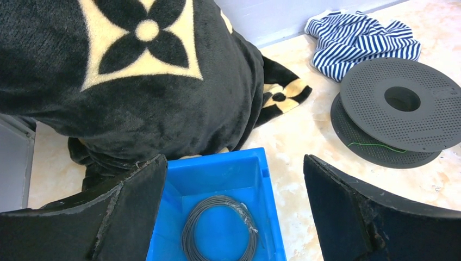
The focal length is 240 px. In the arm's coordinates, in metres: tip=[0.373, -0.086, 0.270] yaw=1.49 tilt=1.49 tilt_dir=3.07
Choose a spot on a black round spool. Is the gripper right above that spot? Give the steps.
Black round spool: pixel (400, 97)
Going straight down, the gripper lands at: (252, 238)
Error right in the image ≈ 0.279 m
Error up in the image ≈ 0.220 m
Image right, in the arm's axes = (cos(yaw), sin(yaw)) = (cos(1.49), sin(1.49)) = (0.081, 0.997)
Image up, in the arm's axes = (-sin(yaw), cos(yaw)) = (-0.997, 0.081)
Move = error right × image right + error up × image up = 0.279 × (0.081, 0.997) + 0.220 × (-0.997, 0.081) = (-0.197, 0.296) m
Goal = tip + move = (0.373, -0.086) + (-0.197, 0.296) = (0.176, 0.210) m
Distance to move = √((-0.197)² + 0.296²) = 0.356 m
Lined up (within 0.02 m)? 0.356 ≥ 0.02, so no
